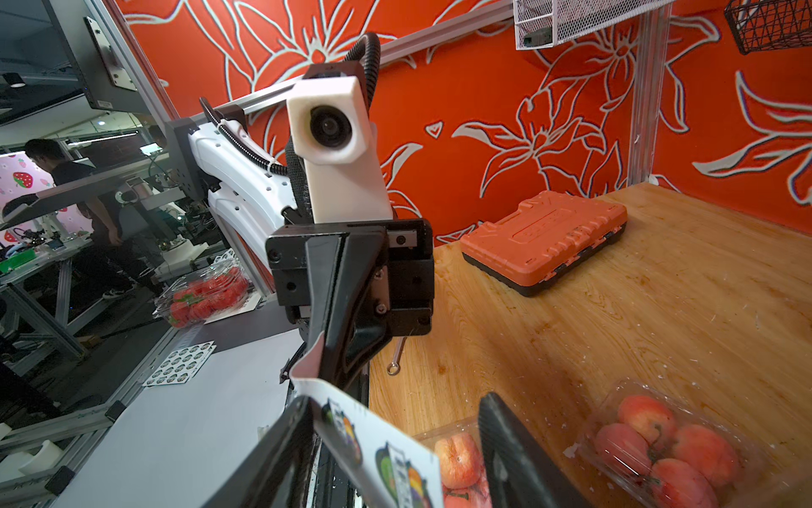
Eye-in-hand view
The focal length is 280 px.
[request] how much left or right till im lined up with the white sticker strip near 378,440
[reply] 0.5 cm to the left
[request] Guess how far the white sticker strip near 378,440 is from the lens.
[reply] 7.2 cm
